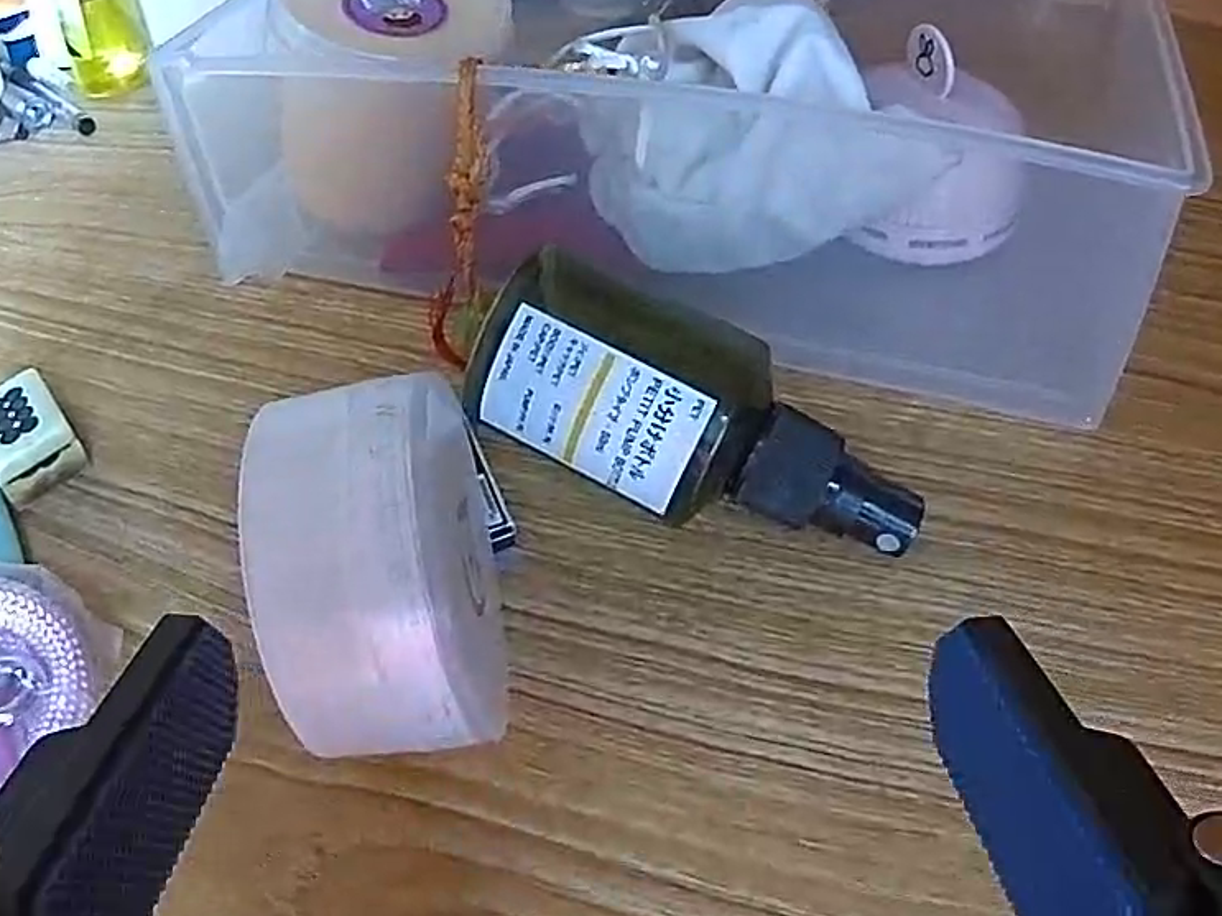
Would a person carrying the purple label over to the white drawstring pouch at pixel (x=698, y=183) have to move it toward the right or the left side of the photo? right
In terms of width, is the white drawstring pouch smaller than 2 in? no
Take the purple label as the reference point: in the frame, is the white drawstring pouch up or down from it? down
